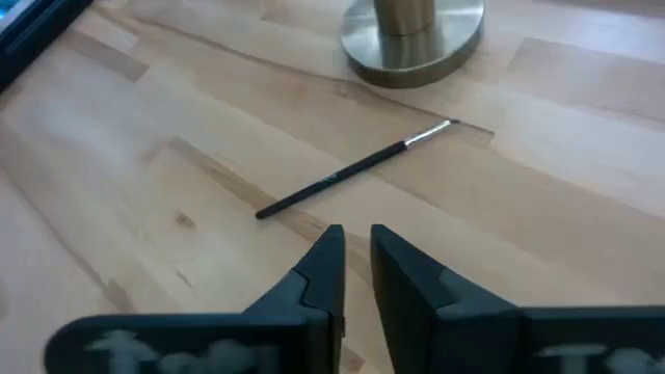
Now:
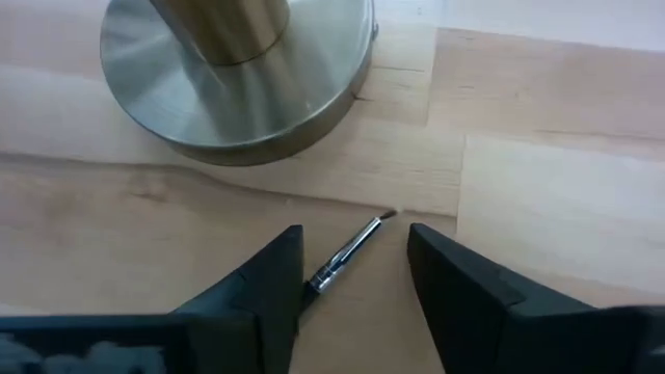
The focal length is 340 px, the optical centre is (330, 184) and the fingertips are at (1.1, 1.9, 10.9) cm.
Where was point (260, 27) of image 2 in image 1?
[417, 18]
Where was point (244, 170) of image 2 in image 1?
[389, 90]
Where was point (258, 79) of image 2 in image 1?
[409, 44]
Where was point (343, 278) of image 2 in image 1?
[421, 144]
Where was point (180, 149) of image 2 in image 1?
[360, 73]
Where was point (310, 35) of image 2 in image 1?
[441, 28]
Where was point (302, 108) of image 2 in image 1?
[425, 60]
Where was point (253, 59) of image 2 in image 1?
[409, 35]
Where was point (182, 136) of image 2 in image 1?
[365, 62]
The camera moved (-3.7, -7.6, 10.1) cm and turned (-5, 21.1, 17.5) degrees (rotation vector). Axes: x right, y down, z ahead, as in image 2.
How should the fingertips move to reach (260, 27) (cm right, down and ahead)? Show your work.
In image 1: (417, 18)
Lens distortion: small
With the camera's turn undone = (417, 18) rotated by (5, -21.1, -17.5) degrees = (231, -21)
Disparity in y = -21 - 27 = -48 px
Pixels from centre = -21 - 184 = -205 px
Depth = (focal length * move down - pixels from centre * move ahead) / disparity = (340 * (-7.6) - (-205) * 10.1) / (-48) = (-2584 - (-2070.5)) / (-48) = -513.5 / (-48) = 10.7 cm
Right of the camera = (x - centre x) * depth / focal length = (260 - 330) * 10.7 / 340 = -2.2 cm
Down from the camera = (y - centre y) * depth / focal length = (27 - 184) * 10.7 / 340 = -4.9 cm
From the fingertips = (right, down, depth) - fingertips = (-2.2, -4.9, 10.7) - (1.1, 1.9, 10.9) = (-3.3, -6.8, -0.2) cm
Between the fingers? no
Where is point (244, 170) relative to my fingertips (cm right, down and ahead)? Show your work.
In image 1: (389, 90)
Lens distortion: small
With the camera's turn undone = (389, 90) rotated by (5, -21.1, -17.5) degrees = (226, 61)
Disparity in y = 61 - 170 = -109 px
Pixels from centre = 61 - 184 = -123 px
Depth = (focal length * move down - pixels from centre * move ahead) / disparity = (340 * (-7.6) - (-123) * 10.1) / (-109) = (-2584 - (-1242.3)) / (-109) = -1341.7 / (-109) = 12.3 cm
Right of the camera = (x - centre x) * depth / focal length = (244 - 330) * 12.3 / 340 = -3.1 cm
Down from the camera = (y - centre y) * depth / focal length = (170 - 184) * 12.3 / 340 = -0.5 cm
From the fingertips = (right, down, depth) - fingertips = (-3.1, -0.5, 12.3) - (1.1, 1.9, 10.9) = (-4.2, -2.4, 1.4) cm
Between the fingers? no
